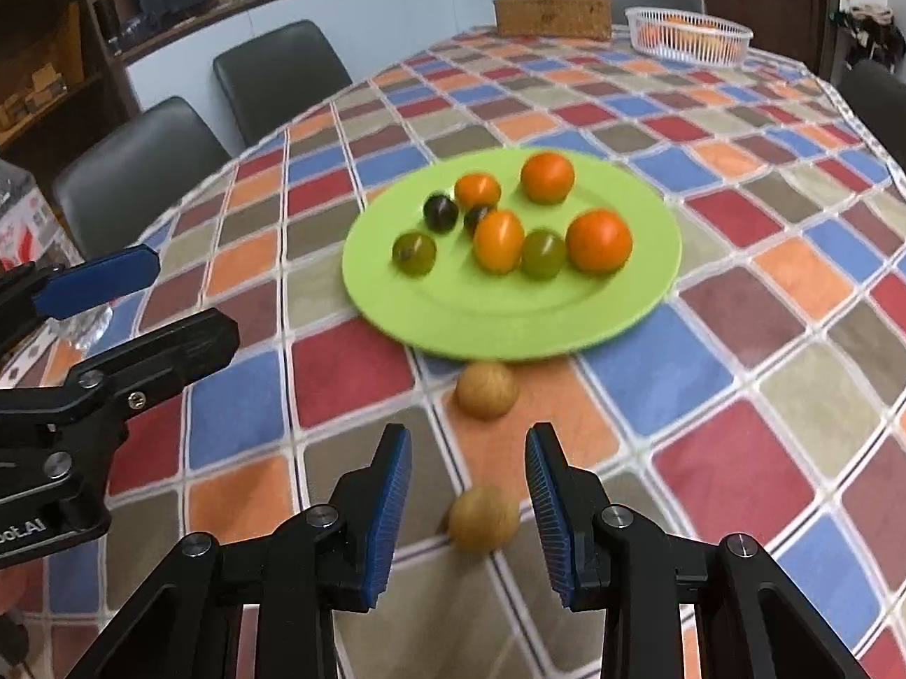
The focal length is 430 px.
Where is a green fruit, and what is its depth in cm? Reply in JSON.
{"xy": [545, 252], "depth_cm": 24.1}
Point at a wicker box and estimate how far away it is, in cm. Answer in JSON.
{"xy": [522, 15], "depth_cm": 77.1}
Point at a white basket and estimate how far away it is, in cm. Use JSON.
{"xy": [689, 37], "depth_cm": 58.9}
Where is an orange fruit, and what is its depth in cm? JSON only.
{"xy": [599, 239], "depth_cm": 23.2}
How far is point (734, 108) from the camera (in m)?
0.443
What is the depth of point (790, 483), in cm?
15.0
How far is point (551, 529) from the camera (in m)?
0.084
